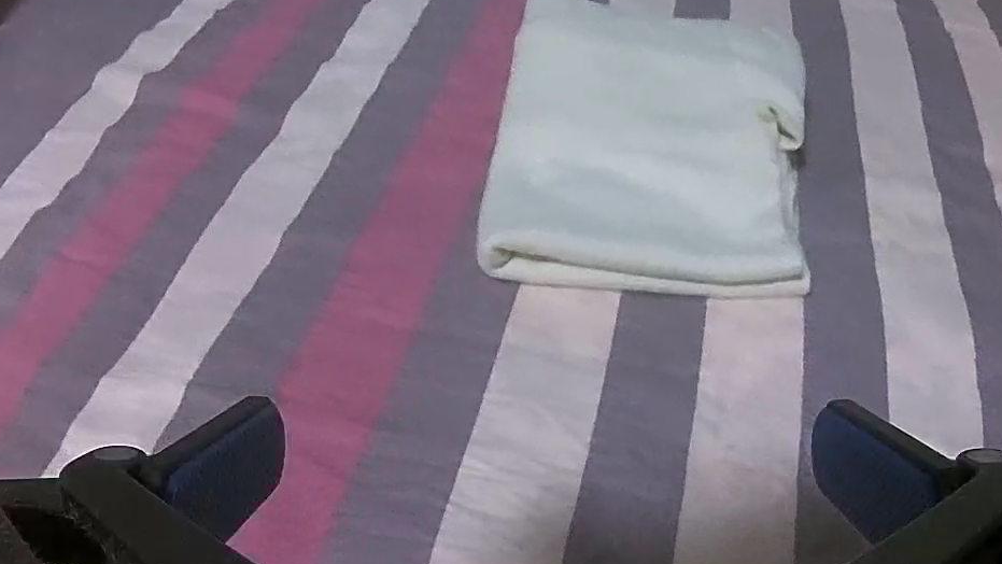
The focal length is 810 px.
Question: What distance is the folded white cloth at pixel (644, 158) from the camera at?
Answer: 48.9 centimetres.

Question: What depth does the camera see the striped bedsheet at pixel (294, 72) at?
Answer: 59.8 centimetres.

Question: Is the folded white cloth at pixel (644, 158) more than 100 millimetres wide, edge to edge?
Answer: Yes.

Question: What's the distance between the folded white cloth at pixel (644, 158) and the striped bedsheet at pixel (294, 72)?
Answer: 28.9 centimetres.

